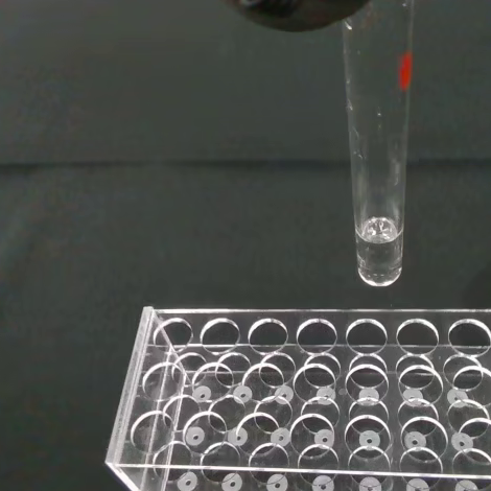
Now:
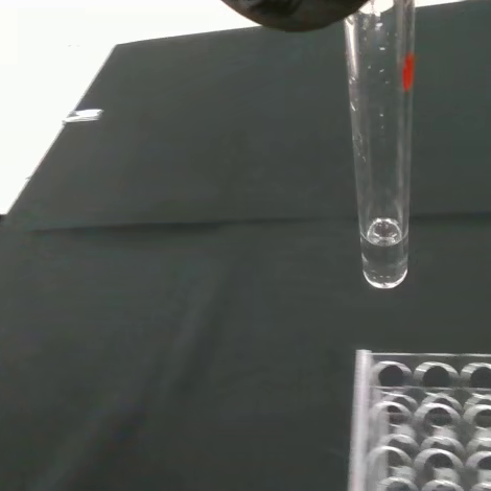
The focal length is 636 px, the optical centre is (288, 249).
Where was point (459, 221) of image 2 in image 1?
[289, 172]
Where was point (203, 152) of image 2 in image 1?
[26, 84]
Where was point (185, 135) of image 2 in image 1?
[9, 64]
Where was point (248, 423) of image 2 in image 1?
[33, 386]
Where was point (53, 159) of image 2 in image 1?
out of view
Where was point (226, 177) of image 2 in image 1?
[48, 113]
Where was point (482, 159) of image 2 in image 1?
[321, 107]
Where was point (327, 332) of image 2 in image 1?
[136, 287]
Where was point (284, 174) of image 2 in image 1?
[114, 114]
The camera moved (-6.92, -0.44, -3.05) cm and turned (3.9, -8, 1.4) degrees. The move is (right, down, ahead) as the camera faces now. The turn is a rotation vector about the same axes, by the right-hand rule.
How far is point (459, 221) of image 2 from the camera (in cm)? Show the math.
In image 1: (289, 172)
Lens distortion: small
Without the rotation = (289, 172) rotated by (-3.9, 8, -1.4) degrees = (377, 214)
Disparity in x = 377 - 459 = -82 px
Pixels from centre = 377 - 288 = 89 px
Depth = (focal length * move right - pixels from centre * move ahead) / disparity = (636 * (-6.92) - 89 * (-3.05)) / (-82) = (-4401.12 - (-271.45)) / (-82) = -4129.67 / (-82) = 50.4 cm
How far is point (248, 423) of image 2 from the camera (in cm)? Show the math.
In image 1: (33, 386)
Lens distortion: small
Without the rotation = (33, 386) rotated by (-3.9, 8, -1.4) degrees = (132, 430)
Disparity in x = 132 - 248 = -116 px
Pixels from centre = 132 - 288 = -156 px
Depth = (focal length * move right - pixels from centre * move ahead) / disparity = (636 * (-6.92) - (-156) * (-3.05)) / (-116) = (-4401.12 - 475.8) / (-116) = -4876.92 / (-116) = 42.0 cm
